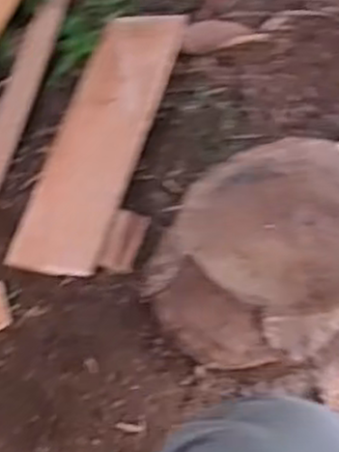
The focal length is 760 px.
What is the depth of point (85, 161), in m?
0.93
